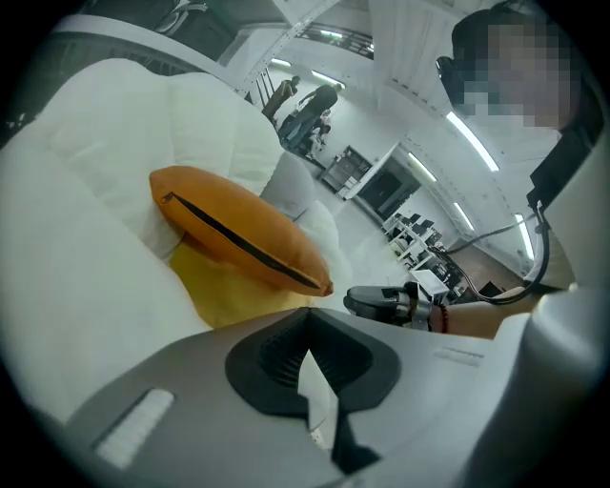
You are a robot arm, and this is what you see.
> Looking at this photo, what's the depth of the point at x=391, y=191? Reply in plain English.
The point at x=391, y=191 lies at roughly 492.6 centimetres from the camera.
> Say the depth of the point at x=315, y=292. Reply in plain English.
Seen from the camera, the point at x=315, y=292 lies at a depth of 25.7 centimetres.
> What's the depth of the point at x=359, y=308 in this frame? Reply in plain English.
The point at x=359, y=308 appears at a camera distance of 22.1 centimetres.
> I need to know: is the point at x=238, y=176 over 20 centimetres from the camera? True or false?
True
